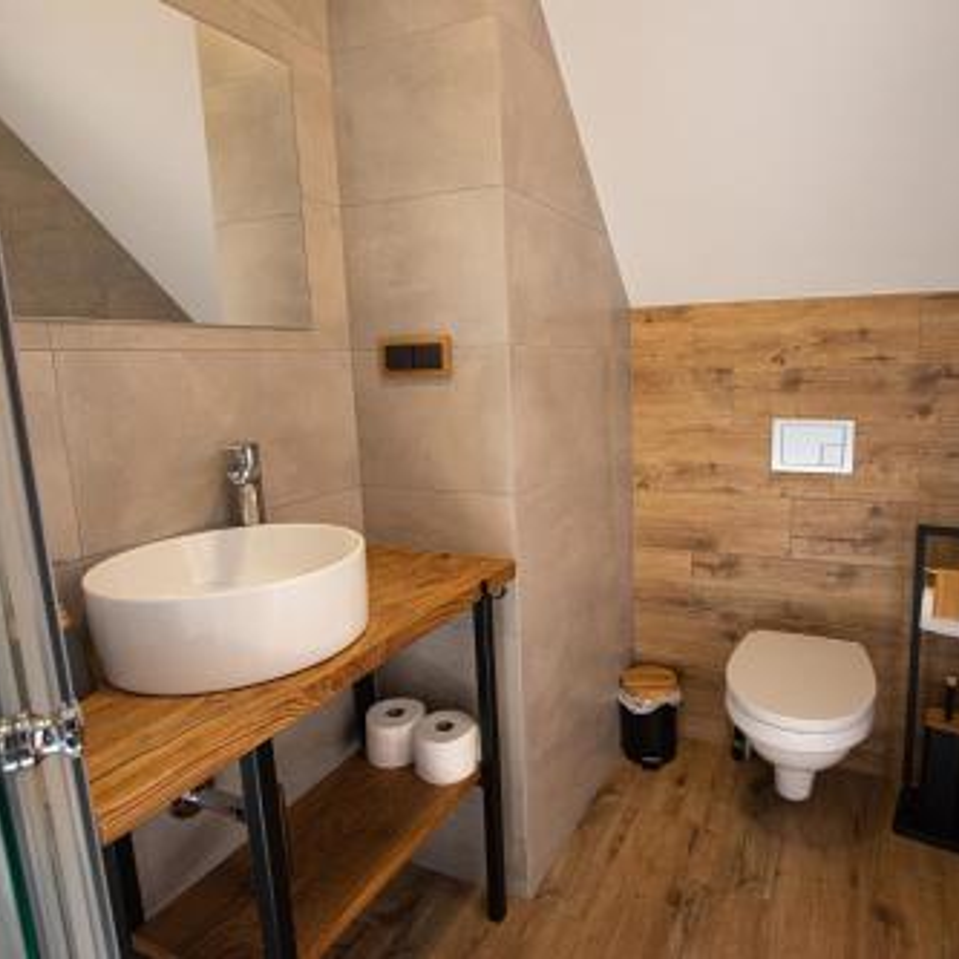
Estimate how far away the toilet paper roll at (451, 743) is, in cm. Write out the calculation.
Endpoints: (446, 709), (446, 786)
Actual size ~ 16.9 cm
Apparent size = 786 - 709 = 77 px
Focal length ~ 680 px
Depth = focal length * actual size / apparent size = 680 * 16.9 / 77 = 149.2 cm
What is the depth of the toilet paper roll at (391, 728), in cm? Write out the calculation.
Endpoints: (395, 697), (395, 769)
Actual size ~ 16.9 cm
Apparent size = 769 - 697 = 72 px
Depth = focal length * actual size / apparent size = 680 * 16.9 / 72 = 159.6 cm
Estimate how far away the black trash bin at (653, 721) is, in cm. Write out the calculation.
Endpoints: (649, 662), (649, 768)
Actual size ~ 34.1 cm
Apparent size = 768 - 662 = 106 px
Depth = focal length * actual size / apparent size = 680 * 34.1 / 106 = 218.8 cm
